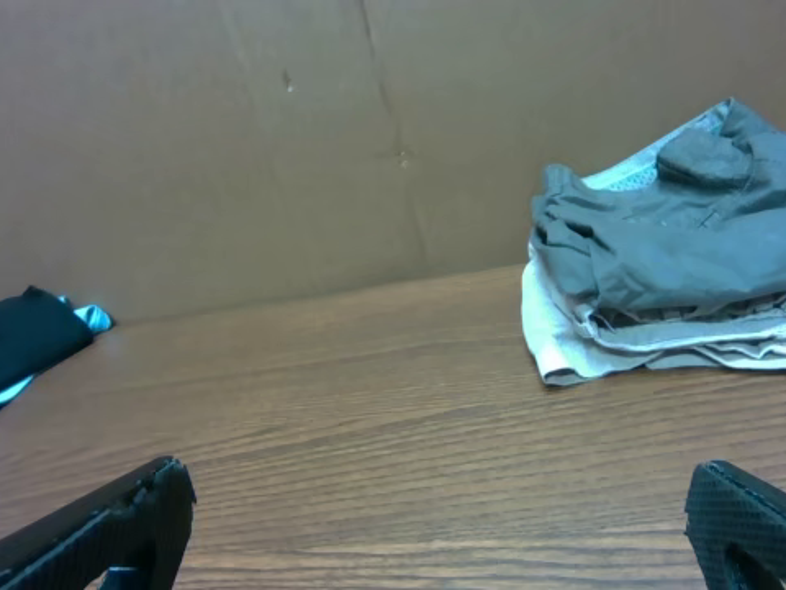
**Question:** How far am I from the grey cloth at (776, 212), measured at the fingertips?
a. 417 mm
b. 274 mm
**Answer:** a. 417 mm

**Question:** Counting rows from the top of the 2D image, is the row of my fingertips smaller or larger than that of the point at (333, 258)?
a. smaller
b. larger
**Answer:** b. larger

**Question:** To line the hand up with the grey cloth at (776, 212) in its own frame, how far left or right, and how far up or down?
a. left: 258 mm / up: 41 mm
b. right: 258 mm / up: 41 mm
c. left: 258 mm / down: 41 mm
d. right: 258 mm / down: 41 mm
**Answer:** d. right: 258 mm / down: 41 mm

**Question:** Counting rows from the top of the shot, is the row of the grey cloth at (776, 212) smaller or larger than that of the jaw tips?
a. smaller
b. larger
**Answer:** a. smaller

